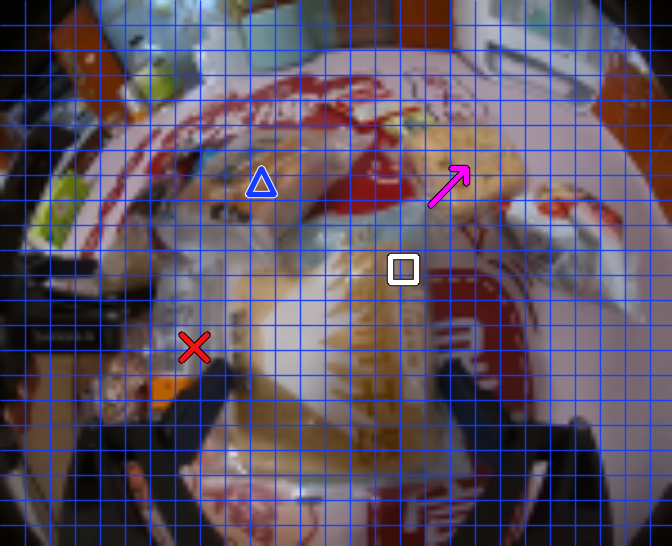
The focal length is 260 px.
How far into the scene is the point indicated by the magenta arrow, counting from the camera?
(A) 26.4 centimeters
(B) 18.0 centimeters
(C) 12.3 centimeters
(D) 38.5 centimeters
C
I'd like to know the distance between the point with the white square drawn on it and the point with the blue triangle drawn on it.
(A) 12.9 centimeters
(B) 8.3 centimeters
B
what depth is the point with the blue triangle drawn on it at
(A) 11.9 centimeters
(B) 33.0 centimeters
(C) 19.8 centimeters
A
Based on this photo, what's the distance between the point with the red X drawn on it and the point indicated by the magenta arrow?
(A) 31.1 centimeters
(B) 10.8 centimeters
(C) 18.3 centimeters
C
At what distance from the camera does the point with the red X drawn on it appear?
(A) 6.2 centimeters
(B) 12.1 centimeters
B
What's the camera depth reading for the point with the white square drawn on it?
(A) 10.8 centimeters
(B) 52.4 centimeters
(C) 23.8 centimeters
A
